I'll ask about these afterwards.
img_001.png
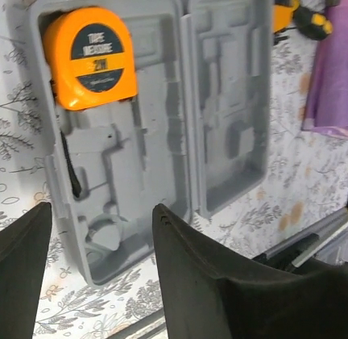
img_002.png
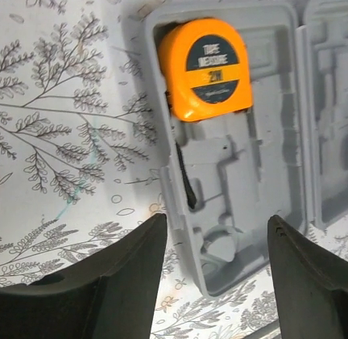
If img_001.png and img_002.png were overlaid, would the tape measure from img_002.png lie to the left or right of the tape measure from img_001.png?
Right.
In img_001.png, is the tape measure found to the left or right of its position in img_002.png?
Left.
